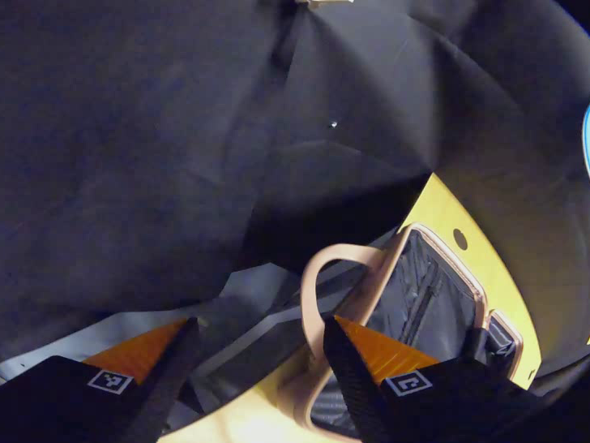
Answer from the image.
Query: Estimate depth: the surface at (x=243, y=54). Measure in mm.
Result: 273 mm
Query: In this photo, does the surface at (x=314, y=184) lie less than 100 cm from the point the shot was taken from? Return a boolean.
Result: true
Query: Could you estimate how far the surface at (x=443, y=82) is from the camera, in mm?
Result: 354 mm
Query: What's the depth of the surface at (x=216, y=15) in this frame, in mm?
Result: 204 mm
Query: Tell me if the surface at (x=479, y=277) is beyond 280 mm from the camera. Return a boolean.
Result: true
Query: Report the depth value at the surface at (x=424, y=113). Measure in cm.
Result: 42.4 cm
